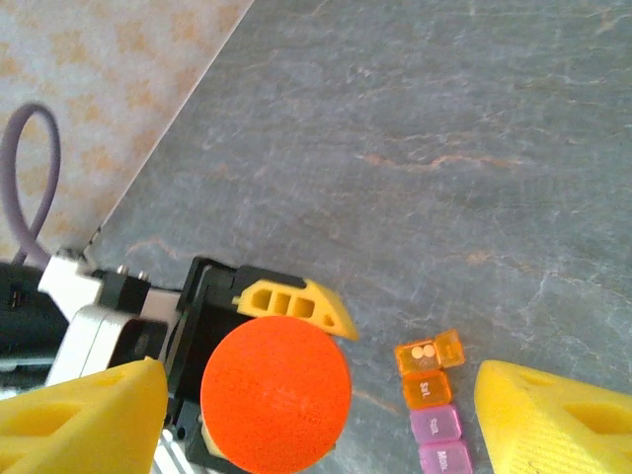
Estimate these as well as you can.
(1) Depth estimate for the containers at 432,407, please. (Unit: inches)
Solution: 13.4 inches
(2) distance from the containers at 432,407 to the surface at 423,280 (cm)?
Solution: 11.9 centimetres
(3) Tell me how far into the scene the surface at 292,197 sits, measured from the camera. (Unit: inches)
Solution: 19.7 inches
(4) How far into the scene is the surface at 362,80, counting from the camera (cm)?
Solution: 49.7 centimetres
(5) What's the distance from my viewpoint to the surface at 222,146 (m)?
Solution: 0.590 metres
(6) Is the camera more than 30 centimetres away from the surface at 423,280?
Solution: Yes
